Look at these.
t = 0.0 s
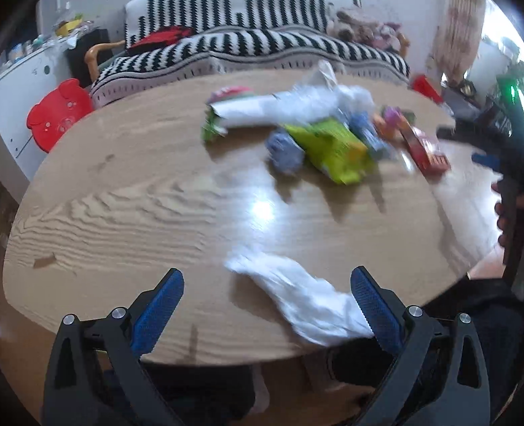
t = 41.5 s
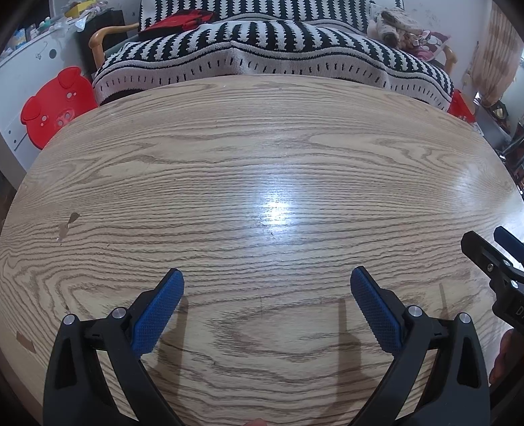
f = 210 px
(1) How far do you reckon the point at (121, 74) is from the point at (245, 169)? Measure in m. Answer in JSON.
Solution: {"value_m": 0.78}
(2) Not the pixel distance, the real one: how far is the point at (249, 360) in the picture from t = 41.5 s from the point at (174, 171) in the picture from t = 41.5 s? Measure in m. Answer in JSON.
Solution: {"value_m": 0.17}
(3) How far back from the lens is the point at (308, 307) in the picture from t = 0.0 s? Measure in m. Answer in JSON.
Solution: {"value_m": 0.13}
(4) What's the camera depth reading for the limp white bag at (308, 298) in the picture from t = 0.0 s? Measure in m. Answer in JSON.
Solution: {"value_m": 0.13}
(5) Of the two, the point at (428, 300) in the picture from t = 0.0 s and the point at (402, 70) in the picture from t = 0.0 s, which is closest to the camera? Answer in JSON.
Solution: {"value": "point at (428, 300) in the picture from t = 0.0 s"}
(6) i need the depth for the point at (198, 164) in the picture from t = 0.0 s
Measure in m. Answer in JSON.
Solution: {"value_m": 0.23}
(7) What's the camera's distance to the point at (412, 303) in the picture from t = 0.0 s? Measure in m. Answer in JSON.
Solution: {"value_m": 0.13}
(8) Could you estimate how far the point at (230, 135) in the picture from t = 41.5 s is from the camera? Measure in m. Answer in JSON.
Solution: {"value_m": 0.21}
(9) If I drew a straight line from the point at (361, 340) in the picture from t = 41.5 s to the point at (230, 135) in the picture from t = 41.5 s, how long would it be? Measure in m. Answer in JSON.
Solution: {"value_m": 0.22}
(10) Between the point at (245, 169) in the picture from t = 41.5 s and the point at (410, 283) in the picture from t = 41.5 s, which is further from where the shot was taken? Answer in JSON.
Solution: {"value": "point at (245, 169) in the picture from t = 41.5 s"}
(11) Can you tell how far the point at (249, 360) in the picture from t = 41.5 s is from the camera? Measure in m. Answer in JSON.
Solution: {"value_m": 0.10}
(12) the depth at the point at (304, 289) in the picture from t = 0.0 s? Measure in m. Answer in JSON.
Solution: {"value_m": 0.13}
